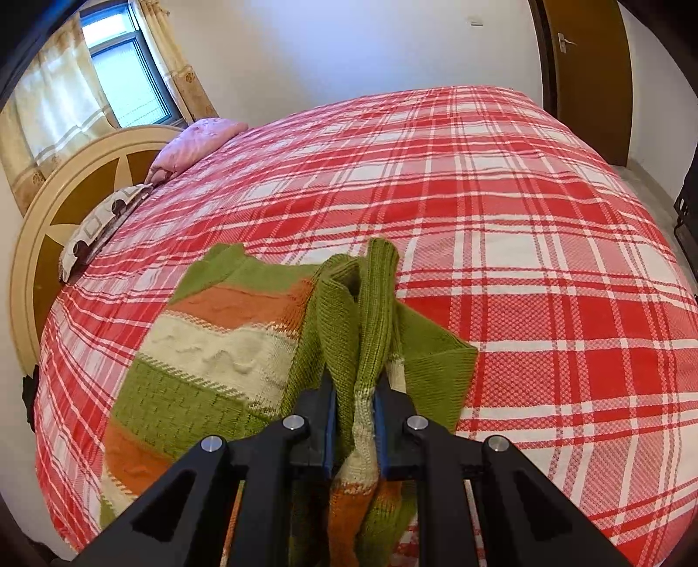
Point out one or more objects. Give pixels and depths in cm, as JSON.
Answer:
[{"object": "pink pillow", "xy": [196, 144], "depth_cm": 103.8}, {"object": "sweater", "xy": [209, 353], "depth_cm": 13.9}, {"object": "bedspread", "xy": [502, 244], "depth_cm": 18.3}]

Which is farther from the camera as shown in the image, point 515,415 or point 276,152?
point 276,152

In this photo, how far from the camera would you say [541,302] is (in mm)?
143

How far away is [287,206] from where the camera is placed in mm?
321

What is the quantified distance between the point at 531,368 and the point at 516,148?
1.064ft

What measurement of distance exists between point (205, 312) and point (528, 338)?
0.208 m

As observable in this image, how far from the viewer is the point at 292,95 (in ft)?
5.420

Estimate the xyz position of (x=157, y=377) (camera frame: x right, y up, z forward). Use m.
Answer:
(-0.122, -0.048, 0.132)

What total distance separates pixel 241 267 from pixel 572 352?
0.240 meters

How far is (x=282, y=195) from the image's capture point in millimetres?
350

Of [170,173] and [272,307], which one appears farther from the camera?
[170,173]

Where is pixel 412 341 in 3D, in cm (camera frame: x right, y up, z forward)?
(3.2, -2.1, 13.8)

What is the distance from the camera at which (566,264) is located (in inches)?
5.97

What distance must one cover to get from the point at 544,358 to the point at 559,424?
40mm

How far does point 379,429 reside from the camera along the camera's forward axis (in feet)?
0.252

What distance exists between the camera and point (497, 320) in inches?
5.81

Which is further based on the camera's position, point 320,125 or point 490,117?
point 320,125

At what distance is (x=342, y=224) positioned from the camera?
26.1cm
